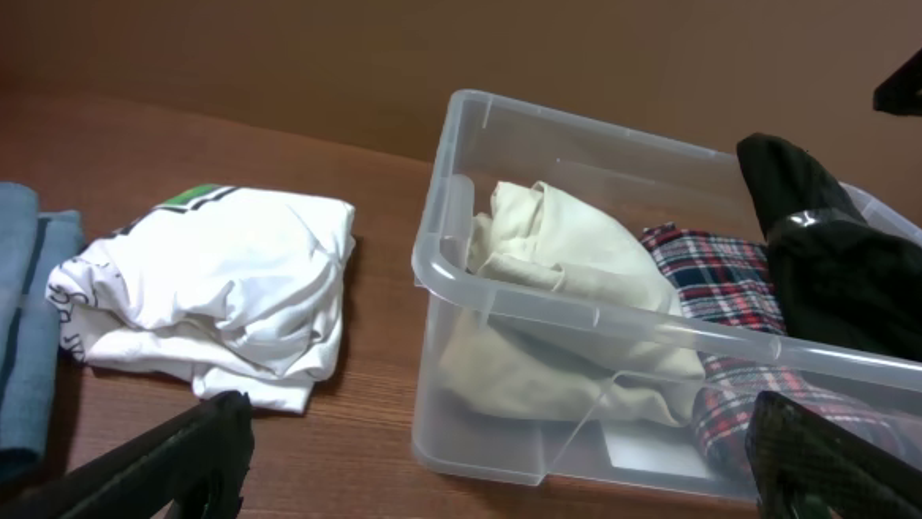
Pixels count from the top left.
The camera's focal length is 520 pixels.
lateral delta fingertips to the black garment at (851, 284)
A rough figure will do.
224 millimetres right
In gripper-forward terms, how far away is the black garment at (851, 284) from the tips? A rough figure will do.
211 millimetres
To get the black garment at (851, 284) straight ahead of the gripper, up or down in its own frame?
down
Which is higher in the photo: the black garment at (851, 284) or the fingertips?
the black garment at (851, 284)
